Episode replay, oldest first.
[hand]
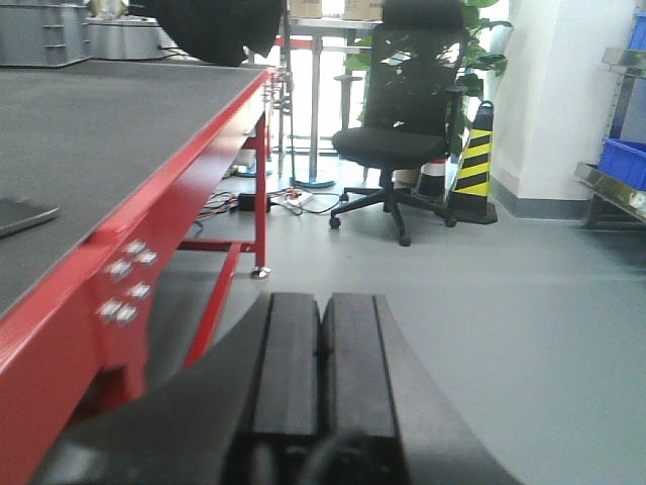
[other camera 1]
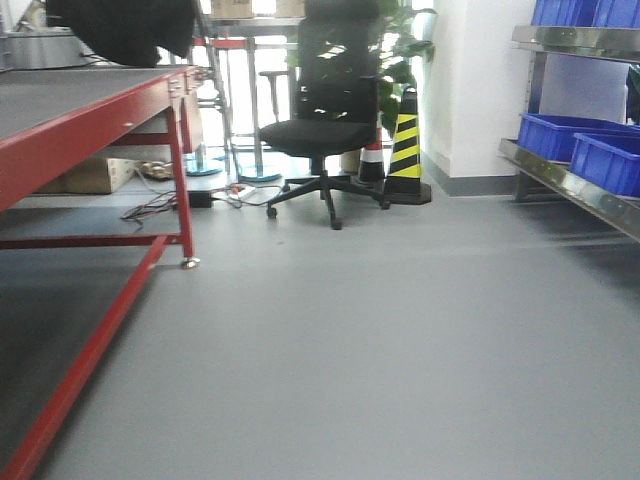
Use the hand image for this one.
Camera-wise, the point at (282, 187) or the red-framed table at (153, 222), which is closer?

the red-framed table at (153, 222)

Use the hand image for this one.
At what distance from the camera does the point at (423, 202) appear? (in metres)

2.53 metres

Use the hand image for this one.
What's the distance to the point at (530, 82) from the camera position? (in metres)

2.56 metres

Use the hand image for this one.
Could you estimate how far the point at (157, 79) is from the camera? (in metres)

1.13 metres

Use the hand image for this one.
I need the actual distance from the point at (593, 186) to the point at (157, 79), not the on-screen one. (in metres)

2.04 metres

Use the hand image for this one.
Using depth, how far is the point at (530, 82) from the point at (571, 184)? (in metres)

0.57 metres

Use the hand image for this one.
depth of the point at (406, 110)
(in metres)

2.59 metres

